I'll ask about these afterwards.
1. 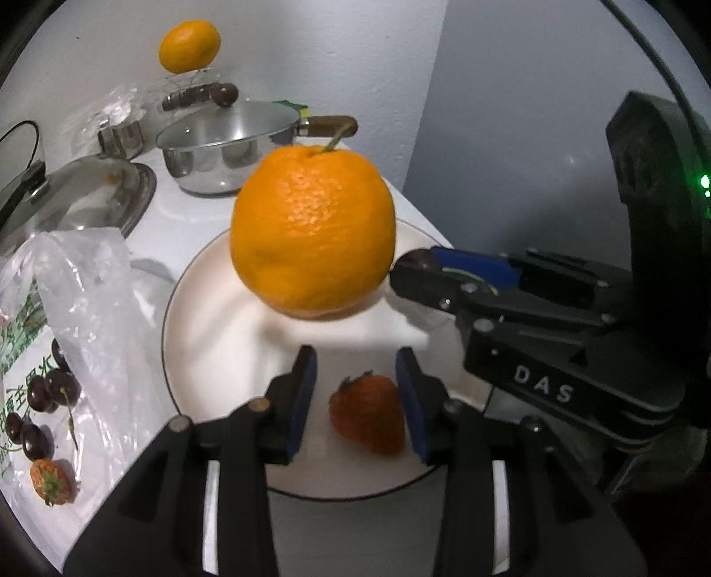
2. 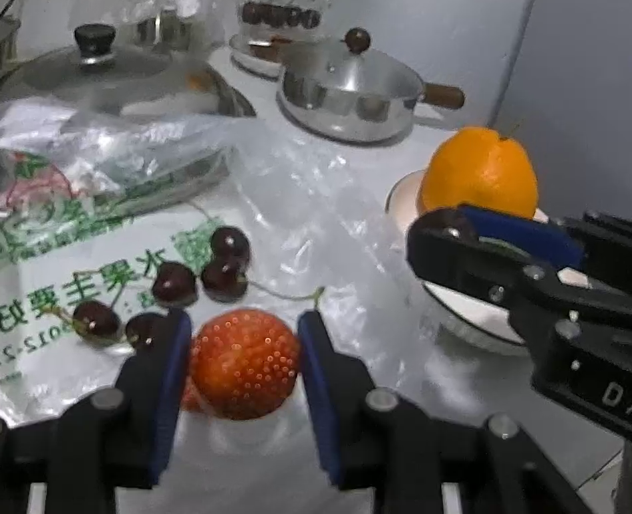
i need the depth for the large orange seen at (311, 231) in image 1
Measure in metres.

0.107 meters.

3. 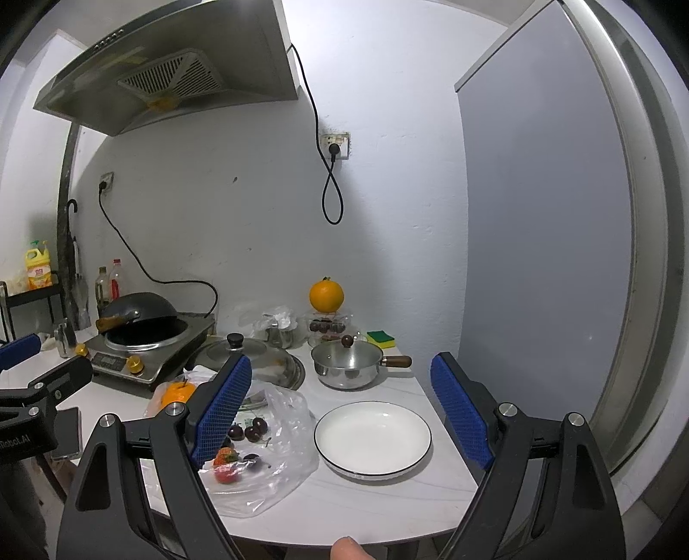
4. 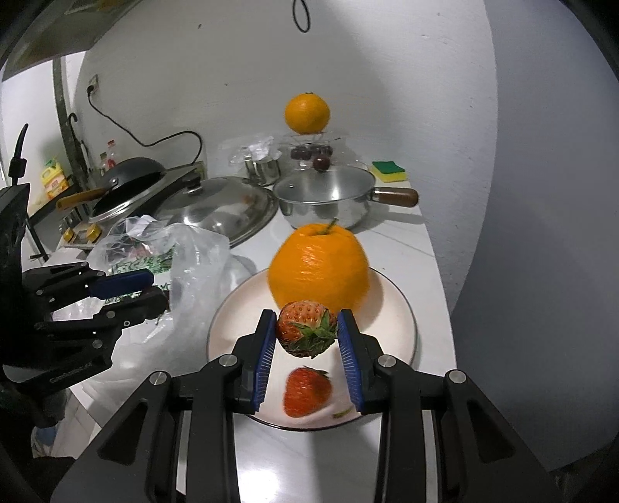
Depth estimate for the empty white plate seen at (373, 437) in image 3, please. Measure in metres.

0.387 meters.

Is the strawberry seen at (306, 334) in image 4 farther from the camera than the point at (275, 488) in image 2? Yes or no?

No.

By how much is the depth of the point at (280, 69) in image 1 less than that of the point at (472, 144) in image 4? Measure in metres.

0.070 meters.

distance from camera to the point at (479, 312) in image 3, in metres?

0.589 meters.

